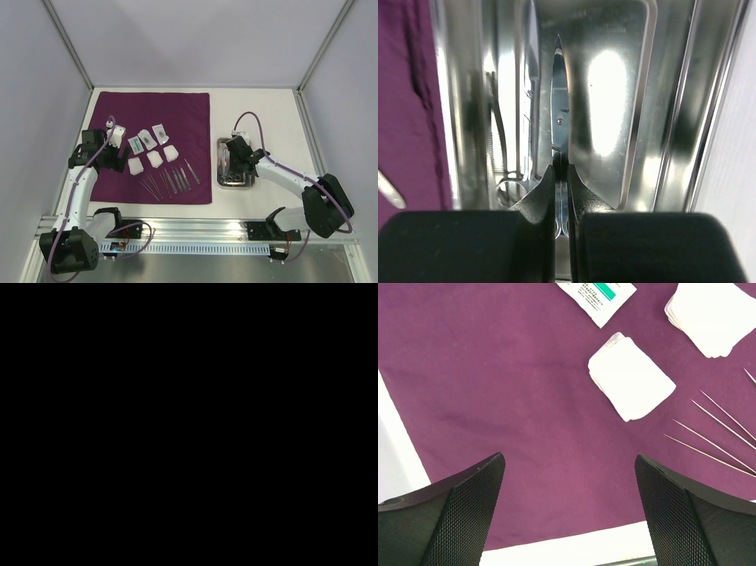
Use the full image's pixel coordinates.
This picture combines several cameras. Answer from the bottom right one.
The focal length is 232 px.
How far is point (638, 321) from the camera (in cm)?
21.9
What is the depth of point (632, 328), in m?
0.221
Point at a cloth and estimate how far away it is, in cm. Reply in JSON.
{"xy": [508, 401], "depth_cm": 23.1}
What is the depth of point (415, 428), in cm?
24.6
